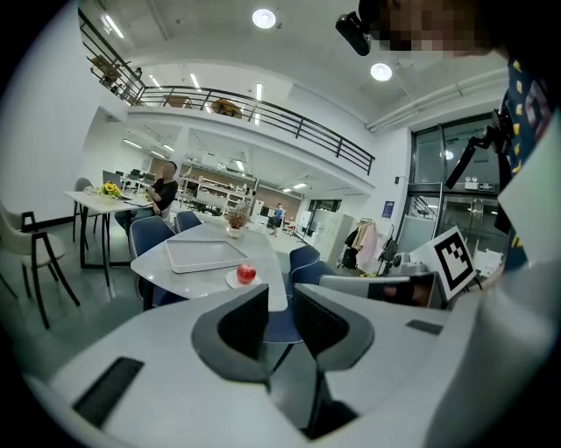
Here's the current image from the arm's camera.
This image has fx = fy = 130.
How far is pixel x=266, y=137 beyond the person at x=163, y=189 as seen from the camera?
Just about 135 centimeters.
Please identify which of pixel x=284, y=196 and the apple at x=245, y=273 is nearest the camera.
The apple at x=245, y=273.
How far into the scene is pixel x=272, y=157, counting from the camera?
Maybe 392 centimeters.
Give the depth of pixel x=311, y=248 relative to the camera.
It's about 117 centimeters away.
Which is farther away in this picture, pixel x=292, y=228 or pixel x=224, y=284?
That would be pixel x=292, y=228.
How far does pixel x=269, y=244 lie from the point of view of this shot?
I'd estimate 119 centimeters.
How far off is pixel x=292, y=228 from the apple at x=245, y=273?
579 centimeters
